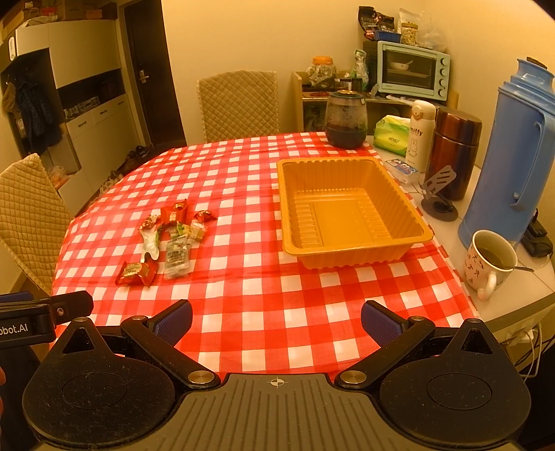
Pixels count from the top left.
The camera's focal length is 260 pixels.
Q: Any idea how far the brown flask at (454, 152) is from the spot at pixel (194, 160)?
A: ~0.682 metres.
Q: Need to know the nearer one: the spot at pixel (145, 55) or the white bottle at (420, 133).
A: The white bottle at (420, 133).
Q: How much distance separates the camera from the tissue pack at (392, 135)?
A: ~0.661 metres.
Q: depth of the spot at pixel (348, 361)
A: ~0.269 metres.
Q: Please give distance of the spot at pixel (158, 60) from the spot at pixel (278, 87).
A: ~2.179 metres.
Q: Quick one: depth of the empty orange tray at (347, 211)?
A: ~0.478 metres.
